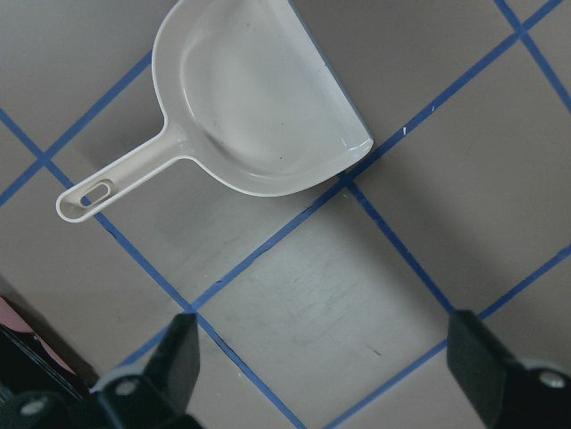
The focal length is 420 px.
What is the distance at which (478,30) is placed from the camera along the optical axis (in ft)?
1.45

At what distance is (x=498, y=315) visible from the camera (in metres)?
0.51

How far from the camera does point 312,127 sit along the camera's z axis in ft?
1.50

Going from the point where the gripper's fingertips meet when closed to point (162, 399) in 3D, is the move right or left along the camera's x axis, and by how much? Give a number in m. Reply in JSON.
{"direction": "left", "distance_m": 0.040}

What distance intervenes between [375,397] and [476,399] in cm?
44.6

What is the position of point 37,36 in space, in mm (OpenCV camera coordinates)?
(-268, -186, 436)

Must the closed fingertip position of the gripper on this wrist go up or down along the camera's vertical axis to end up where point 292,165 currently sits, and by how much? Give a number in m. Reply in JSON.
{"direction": "up", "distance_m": 0.091}

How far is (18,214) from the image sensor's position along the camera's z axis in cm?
47.3

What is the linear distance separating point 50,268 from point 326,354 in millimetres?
343

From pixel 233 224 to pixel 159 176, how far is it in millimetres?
99

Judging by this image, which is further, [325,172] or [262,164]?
[262,164]

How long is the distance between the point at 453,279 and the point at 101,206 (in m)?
0.40

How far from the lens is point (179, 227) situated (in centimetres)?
47.9

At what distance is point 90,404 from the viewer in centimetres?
9.6

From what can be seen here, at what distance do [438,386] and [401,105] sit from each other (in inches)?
13.78

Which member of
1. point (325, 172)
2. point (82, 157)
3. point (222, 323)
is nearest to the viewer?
point (325, 172)

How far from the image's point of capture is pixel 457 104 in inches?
17.96

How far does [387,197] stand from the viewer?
47.6 centimetres

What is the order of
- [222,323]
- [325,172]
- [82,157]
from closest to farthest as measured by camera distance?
[325,172] < [82,157] < [222,323]

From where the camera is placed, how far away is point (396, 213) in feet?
1.57

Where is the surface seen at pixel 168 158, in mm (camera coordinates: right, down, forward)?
(-118, -51, 394)

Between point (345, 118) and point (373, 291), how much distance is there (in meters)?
0.20

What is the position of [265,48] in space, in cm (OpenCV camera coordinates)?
(-2.9, -17.3, 43.9)

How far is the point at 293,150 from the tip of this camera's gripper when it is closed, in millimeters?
321

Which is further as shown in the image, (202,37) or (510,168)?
(510,168)

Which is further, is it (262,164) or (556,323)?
(556,323)

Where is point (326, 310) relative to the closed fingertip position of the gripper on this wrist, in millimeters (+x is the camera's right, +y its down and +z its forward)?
(30, 78, 343)
